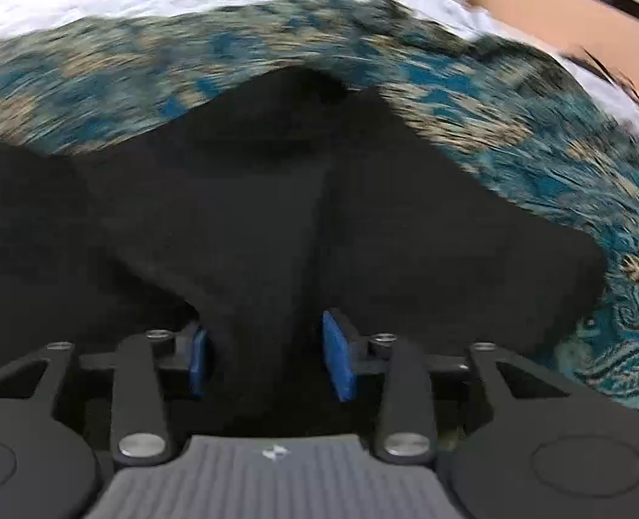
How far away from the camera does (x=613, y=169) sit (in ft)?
0.972

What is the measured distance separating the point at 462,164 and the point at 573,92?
240 mm

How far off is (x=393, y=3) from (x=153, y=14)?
282 millimetres

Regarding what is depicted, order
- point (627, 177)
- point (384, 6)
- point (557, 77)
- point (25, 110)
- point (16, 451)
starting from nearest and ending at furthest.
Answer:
point (16, 451), point (25, 110), point (627, 177), point (557, 77), point (384, 6)

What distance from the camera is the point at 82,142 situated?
23.8 cm

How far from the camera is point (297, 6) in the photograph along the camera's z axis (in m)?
0.475

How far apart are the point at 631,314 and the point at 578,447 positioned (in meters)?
0.181

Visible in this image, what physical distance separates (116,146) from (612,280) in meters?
0.265

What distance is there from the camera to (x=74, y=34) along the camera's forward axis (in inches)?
14.84

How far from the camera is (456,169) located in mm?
234

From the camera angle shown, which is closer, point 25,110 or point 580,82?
point 25,110

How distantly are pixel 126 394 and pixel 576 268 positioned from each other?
18.5 centimetres

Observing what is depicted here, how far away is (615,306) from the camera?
0.194 meters

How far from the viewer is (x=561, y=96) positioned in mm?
383

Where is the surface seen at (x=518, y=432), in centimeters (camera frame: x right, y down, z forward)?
(3.0, 2.7, 6.1)

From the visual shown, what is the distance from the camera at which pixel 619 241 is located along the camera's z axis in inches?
9.07

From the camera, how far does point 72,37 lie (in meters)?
0.373

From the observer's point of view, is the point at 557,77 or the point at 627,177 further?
the point at 557,77

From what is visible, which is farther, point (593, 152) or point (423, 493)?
point (593, 152)

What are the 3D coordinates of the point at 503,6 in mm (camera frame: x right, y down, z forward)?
(356, -455, 705)

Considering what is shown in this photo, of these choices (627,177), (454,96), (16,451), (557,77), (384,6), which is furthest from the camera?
(384,6)

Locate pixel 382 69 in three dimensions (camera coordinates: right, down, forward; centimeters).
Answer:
(5.5, -15.6, 35.4)
